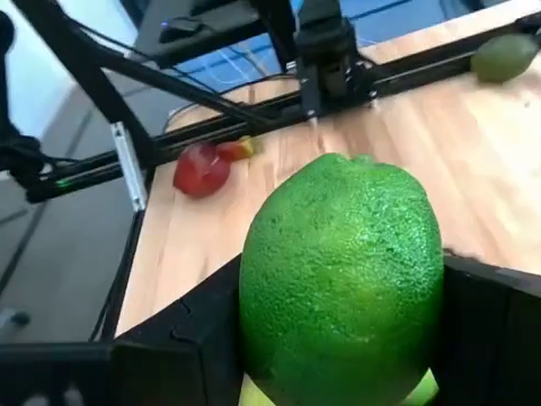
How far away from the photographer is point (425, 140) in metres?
0.503

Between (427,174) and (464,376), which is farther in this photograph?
(427,174)

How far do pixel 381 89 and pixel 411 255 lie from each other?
57.5 centimetres

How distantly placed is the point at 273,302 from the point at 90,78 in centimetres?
59.7

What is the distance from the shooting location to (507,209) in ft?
1.299

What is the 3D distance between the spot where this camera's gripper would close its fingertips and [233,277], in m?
0.034

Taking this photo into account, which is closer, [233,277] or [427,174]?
[233,277]

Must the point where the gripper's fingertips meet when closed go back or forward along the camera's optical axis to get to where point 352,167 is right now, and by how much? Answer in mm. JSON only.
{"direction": "back", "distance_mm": 25}

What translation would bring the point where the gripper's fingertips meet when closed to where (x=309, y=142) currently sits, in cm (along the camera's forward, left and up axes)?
(47.5, -4.6, 11.5)

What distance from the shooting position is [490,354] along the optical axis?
0.058 meters

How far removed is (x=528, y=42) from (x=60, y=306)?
1.972 m

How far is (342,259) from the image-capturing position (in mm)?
71

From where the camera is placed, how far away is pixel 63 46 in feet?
1.726

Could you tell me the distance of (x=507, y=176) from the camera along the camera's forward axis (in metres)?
0.422

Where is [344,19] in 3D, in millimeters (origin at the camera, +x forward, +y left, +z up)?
(531, -110, 271)

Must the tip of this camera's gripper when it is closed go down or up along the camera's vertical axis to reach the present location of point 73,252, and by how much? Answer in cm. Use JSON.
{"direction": "down", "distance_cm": 23.9}

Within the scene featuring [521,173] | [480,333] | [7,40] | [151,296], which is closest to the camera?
[480,333]

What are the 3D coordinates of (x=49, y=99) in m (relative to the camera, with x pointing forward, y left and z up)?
(3.037, 1.786, 0.834)

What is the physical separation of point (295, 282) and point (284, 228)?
0.040 ft

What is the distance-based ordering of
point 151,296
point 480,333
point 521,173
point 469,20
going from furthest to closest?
point 469,20 > point 151,296 > point 521,173 > point 480,333

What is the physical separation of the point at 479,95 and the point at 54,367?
2.022 feet

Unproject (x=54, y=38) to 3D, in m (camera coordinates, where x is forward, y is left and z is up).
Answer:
(0.517, 0.297, 0.227)

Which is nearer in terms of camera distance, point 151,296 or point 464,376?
point 464,376

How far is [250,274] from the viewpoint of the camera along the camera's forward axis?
0.080 m

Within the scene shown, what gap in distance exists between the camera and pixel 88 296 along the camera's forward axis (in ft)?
5.682

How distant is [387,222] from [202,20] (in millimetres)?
981

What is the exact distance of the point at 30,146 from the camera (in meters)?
0.691
